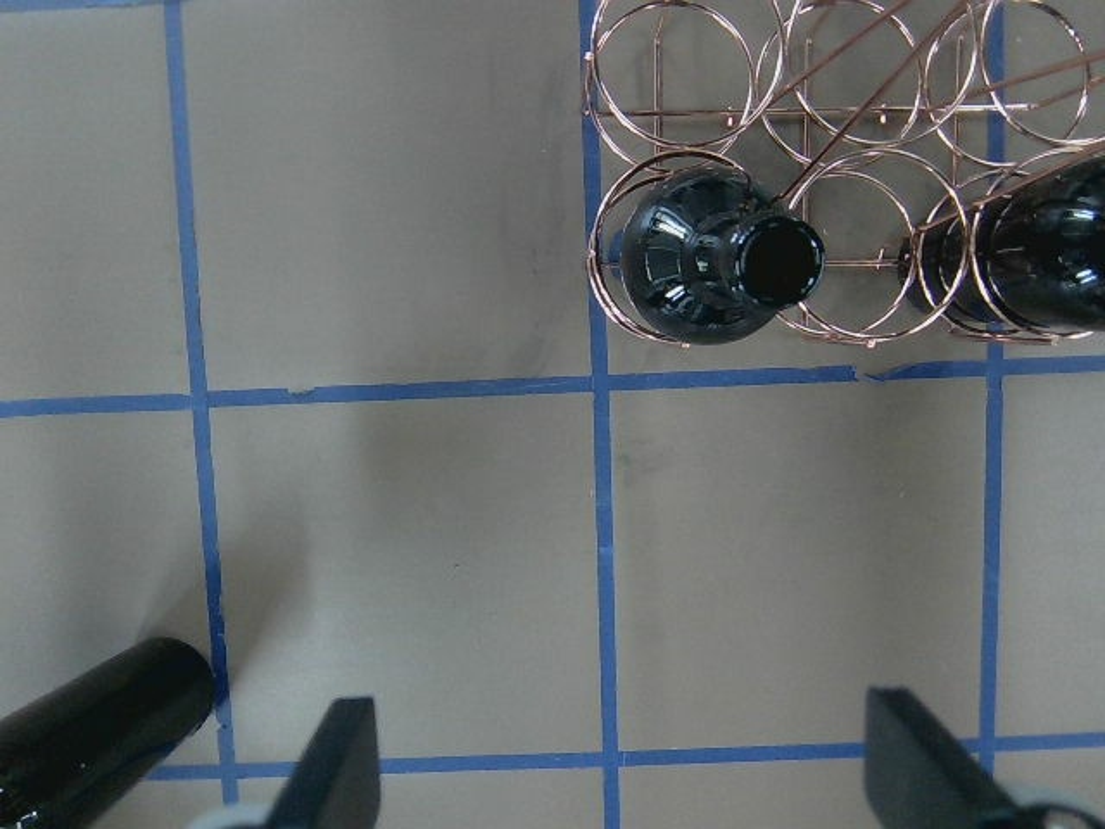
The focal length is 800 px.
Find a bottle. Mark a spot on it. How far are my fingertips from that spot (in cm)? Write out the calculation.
Where the fingertips would meet: pixel (616, 709), depth ≈ 16.0 cm
Bottle: pixel (743, 259), depth ≈ 22.8 cm
Forward = object depth - fingertip depth = 22.8 - 16.0 = 6.8 cm
Right of the fingertips ≈ 4.1 cm
Down from the fingertips ≈ -10.3 cm
Distance = sqrt(forward^2 + right^2 + down^2) = sqrt(6.8^2 + 4.1^2 + (-10.3)^2) = 13.0 cm
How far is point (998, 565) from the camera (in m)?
0.491
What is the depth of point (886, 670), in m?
0.498
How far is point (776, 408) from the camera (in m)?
0.483
